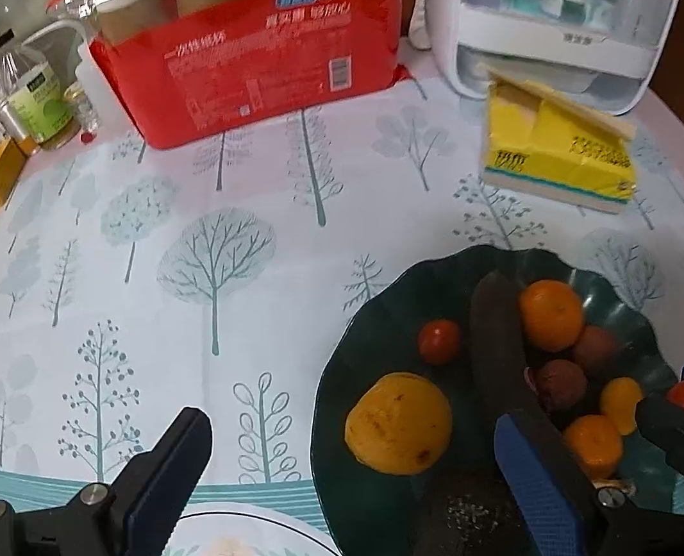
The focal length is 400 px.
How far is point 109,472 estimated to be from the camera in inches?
8.37

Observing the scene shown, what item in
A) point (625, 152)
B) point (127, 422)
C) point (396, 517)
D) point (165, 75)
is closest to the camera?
point (396, 517)

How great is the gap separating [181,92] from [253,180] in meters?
0.113

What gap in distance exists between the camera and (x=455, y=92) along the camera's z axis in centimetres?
38.5

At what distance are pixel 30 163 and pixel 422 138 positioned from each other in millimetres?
531

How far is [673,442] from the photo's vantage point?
0.088 m

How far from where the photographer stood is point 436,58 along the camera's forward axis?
390 millimetres

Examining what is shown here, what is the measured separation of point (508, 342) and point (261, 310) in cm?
16.2

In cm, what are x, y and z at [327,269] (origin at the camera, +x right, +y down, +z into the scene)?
(-1.0, -0.6, 28.0)

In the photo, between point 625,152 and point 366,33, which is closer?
point 625,152

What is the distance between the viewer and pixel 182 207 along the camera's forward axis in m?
0.327

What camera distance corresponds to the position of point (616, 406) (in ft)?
0.598

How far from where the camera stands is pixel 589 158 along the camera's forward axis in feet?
0.836

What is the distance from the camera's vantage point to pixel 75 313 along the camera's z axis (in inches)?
11.06

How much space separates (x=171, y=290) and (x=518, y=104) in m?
0.314

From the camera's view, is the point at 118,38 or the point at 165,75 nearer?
the point at 118,38

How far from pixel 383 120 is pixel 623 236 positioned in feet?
0.810

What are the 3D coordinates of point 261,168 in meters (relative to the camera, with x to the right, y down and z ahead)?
(-0.072, -0.099, 0.341)

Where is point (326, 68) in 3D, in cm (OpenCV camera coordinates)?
(-1.5, -20.2, 34.2)

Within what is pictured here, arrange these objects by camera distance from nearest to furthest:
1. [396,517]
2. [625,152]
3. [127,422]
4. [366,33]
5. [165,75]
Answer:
[396,517] < [127,422] < [625,152] < [165,75] < [366,33]

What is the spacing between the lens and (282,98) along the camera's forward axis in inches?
14.15

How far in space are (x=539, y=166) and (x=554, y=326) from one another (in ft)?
0.453

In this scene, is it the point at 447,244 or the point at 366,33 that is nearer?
the point at 447,244
